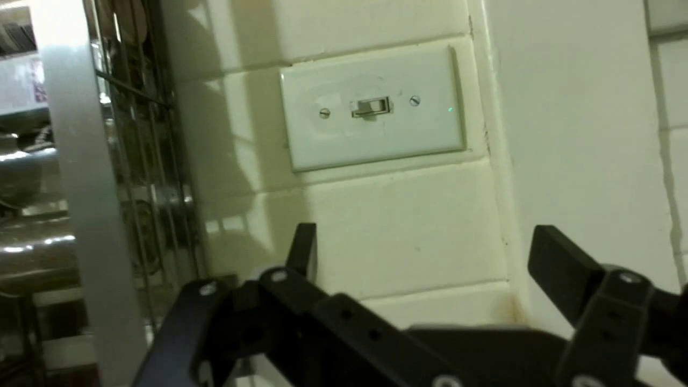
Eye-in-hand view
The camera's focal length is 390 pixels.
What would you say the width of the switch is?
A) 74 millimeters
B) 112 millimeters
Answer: A) 74 millimeters
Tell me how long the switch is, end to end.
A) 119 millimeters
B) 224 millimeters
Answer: A) 119 millimeters
